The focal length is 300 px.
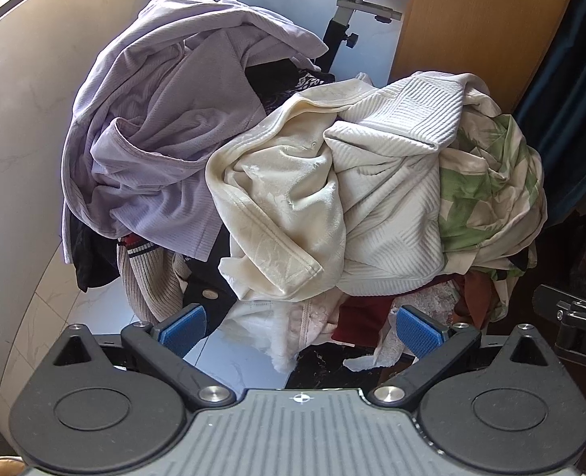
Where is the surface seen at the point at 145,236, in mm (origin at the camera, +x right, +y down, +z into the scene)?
(-207, -1, 386)

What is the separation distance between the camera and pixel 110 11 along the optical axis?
85.5 cm

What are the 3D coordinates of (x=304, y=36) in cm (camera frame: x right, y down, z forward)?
(1.7, -33.3, 41.8)

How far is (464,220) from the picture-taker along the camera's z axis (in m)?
0.367

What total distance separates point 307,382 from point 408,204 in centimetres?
72.0

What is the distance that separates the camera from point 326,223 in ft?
1.261

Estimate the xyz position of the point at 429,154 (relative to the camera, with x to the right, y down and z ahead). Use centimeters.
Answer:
(18.0, -11.0, 35.8)

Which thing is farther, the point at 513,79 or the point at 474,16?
the point at 513,79

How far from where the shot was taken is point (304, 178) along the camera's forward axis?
0.376m

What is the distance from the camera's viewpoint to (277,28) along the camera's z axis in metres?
0.382

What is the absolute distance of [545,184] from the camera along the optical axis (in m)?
0.498

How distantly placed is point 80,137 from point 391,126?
1.457ft

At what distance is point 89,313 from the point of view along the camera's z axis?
1033 millimetres

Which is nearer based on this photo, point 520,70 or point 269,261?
point 269,261

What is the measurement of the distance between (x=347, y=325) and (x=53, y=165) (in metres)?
1.315

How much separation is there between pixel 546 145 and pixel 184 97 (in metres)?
0.753

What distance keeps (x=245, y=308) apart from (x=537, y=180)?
50.9cm

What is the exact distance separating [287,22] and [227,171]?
285mm

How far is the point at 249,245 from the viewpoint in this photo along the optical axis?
0.368 metres

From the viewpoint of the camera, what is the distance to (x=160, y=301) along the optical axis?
441 millimetres

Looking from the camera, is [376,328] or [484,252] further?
[376,328]
